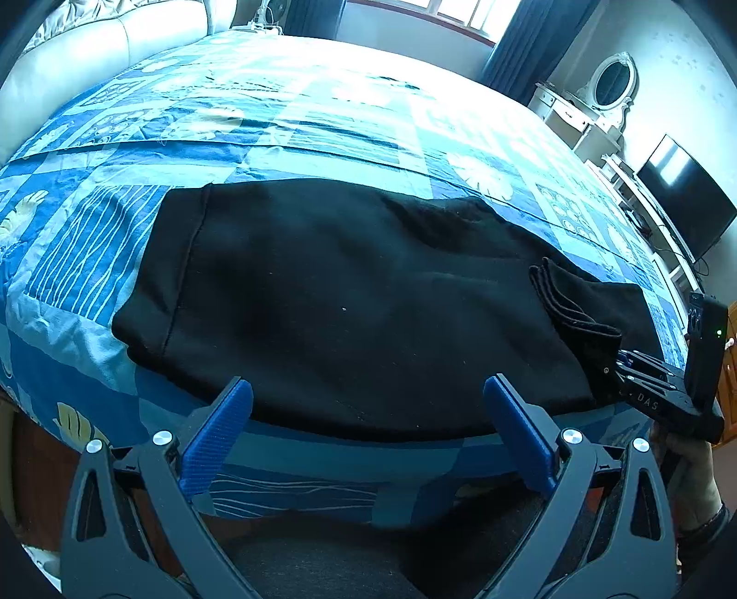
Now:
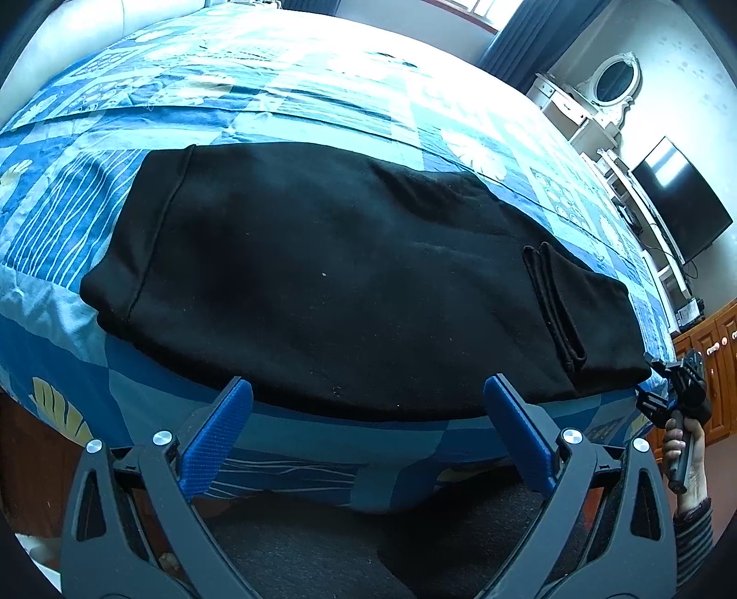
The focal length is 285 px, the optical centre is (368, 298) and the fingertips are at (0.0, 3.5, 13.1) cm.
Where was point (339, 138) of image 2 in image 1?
[349, 170]
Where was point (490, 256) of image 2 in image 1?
[499, 279]
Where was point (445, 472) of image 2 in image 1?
[463, 488]
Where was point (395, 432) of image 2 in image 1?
[413, 452]
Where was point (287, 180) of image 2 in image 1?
[303, 218]
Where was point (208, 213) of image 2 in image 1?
[231, 254]
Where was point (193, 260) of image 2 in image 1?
[220, 299]
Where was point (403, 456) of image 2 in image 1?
[422, 474]
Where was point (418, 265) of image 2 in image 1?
[429, 294]
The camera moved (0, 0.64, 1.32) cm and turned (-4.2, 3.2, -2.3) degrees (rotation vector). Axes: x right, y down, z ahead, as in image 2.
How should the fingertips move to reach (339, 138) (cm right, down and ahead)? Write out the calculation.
In image 1: (349, 170)
Lens distortion: too large to triangulate
Depth ≈ 27.1 cm
Right of the camera ≈ -3.1 cm
Down from the camera ≈ -17.3 cm
Offset = (right, down, depth) - fingertips = (-3.1, -17.3, 27.1) - (0.0, 3.5, 13.1) = (-3.1, -20.8, 14.0) cm
Would the fingertips close on that exact spot? no
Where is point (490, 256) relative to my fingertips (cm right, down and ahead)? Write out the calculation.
In image 1: (499, 279)
Lens distortion: small
Without the rotation = (499, 279) rotated by (4.2, -3.2, 2.3) degrees = (482, 263)
Parallax in x = 482 - 490 = -8 px, too small to triangulate
Depth ≈ 22.6 cm
Right of the camera ≈ 10.4 cm
Down from the camera ≈ -3.6 cm
Offset = (right, down, depth) - fingertips = (10.4, -3.6, 22.6) - (0.0, 3.5, 13.1) = (10.4, -7.1, 9.5) cm
Would the fingertips close on that exact spot? no
